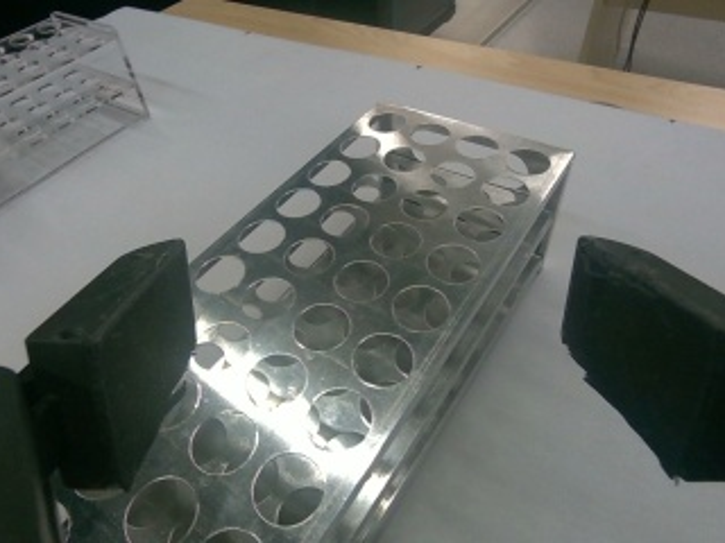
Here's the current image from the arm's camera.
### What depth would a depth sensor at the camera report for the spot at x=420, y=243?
In this image, the depth of the spot at x=420, y=243 is roughly 186 mm.

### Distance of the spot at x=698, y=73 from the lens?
The spot at x=698, y=73 sits 1659 mm from the camera.

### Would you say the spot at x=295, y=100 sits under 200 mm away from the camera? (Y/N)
N

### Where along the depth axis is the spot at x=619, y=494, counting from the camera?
The camera is separated from the spot at x=619, y=494 by 195 mm.

